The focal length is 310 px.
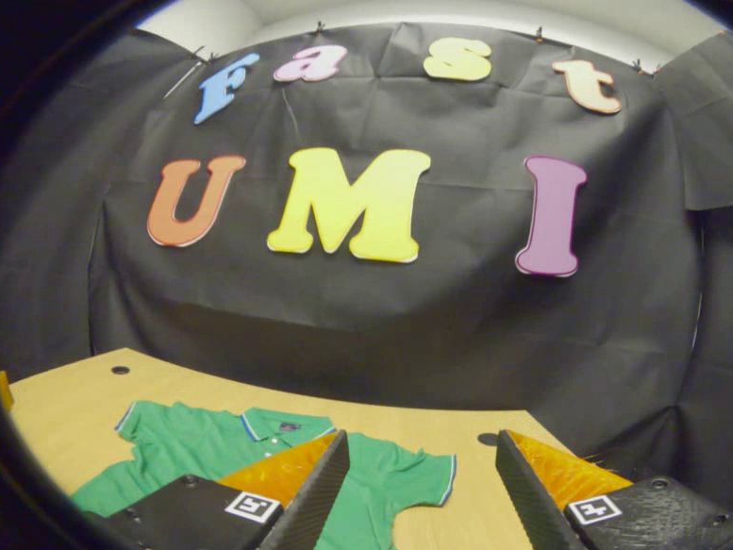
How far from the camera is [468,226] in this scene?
59.3cm

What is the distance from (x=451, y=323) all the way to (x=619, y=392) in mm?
462

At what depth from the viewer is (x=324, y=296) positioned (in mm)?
635

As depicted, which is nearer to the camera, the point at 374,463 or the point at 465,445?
the point at 374,463

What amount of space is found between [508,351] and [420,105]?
0.72m

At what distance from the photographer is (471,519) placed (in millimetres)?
243

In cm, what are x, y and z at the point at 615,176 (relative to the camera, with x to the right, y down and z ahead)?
(57.7, -29.8, 50.9)

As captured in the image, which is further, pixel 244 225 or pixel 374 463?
pixel 244 225

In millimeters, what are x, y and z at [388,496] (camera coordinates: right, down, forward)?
(9, 316, 286)

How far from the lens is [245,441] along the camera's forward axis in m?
0.39

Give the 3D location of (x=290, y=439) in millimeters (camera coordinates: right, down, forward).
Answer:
(-140, 293, 414)

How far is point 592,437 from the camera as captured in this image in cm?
46.1

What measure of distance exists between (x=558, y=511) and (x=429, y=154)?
72.3 centimetres

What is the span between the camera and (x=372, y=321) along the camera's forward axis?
2.028 ft

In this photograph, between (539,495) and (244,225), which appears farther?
(244,225)

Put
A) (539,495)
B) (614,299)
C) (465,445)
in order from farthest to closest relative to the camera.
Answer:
(614,299)
(465,445)
(539,495)

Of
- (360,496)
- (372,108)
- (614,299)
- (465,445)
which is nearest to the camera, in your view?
(360,496)

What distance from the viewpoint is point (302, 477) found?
0.09 metres

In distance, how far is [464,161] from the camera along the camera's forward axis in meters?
0.62

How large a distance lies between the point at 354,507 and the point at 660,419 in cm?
76.6

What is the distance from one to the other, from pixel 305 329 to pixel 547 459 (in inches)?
23.11

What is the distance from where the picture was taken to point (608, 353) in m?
0.49

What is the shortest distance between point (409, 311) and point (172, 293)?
0.62 m
